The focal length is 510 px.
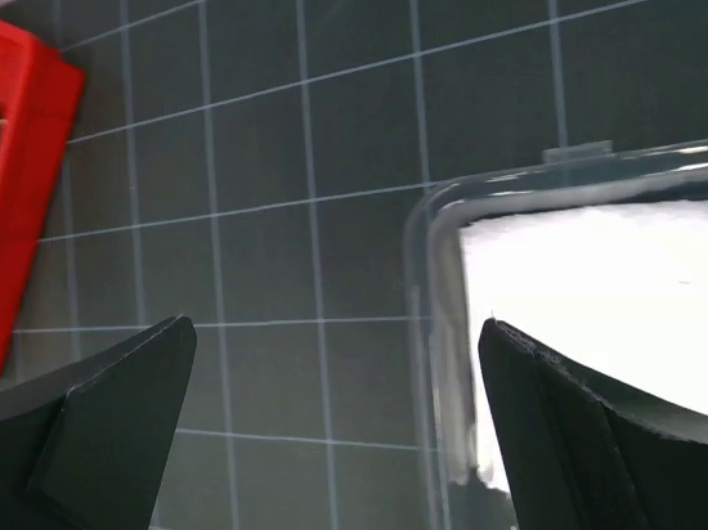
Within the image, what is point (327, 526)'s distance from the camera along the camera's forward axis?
0.452 meters

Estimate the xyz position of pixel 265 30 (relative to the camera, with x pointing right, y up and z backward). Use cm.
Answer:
(-8.3, 22.0, -47.0)

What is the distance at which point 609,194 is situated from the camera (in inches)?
12.42

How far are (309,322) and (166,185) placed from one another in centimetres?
21.3

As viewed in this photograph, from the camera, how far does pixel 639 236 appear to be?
31.9 centimetres

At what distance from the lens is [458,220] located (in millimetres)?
330

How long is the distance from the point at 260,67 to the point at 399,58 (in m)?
0.137

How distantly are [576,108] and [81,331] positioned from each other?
549mm

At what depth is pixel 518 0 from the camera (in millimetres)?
385

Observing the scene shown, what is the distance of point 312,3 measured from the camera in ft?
1.480

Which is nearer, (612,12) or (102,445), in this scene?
(102,445)

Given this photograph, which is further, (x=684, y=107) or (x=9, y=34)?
(x=9, y=34)

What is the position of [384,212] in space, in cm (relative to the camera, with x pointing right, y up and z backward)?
(2.5, 4.4, -42.7)

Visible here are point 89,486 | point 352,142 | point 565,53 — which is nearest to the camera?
point 89,486

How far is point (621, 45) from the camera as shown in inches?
14.11

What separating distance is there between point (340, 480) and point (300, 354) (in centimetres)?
11.7

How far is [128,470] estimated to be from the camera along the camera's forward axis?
104mm

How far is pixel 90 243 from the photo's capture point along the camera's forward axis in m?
0.562

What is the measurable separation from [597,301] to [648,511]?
0.925ft

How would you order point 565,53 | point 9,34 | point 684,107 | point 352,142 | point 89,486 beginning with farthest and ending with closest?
point 9,34 > point 352,142 > point 565,53 > point 684,107 > point 89,486

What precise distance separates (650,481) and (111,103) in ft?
1.985

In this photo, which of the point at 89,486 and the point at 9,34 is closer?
the point at 89,486

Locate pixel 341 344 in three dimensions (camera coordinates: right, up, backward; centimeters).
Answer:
(-1.1, -7.0, -44.4)
